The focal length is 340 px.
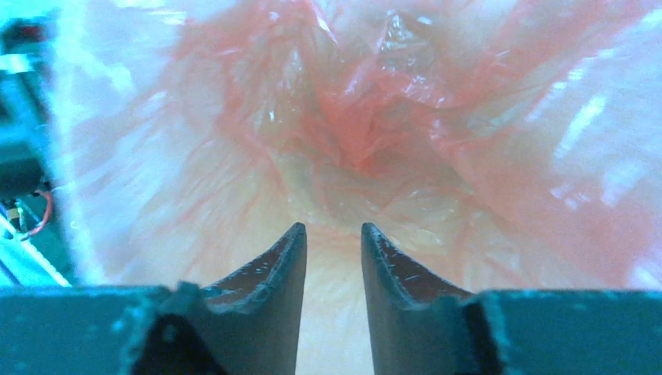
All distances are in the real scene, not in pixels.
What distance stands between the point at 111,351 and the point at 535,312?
4.1cm

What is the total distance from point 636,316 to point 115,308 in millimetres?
54

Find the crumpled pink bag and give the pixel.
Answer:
(375,117)

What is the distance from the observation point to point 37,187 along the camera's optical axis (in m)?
0.38

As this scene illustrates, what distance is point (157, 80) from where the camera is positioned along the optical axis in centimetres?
30.5

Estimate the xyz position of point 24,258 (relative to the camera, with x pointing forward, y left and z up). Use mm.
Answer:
(403, 374, -86)

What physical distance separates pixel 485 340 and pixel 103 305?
0.04 metres

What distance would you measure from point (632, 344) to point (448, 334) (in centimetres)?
1.6

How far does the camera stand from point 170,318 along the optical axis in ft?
0.11

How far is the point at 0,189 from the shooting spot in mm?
353

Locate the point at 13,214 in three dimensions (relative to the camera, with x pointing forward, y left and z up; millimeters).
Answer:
(393, 378, -32)

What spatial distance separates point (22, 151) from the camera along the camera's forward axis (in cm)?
34.7

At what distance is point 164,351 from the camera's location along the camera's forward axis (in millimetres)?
32

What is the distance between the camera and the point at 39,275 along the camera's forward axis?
406mm

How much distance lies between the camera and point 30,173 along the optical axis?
1.178 feet
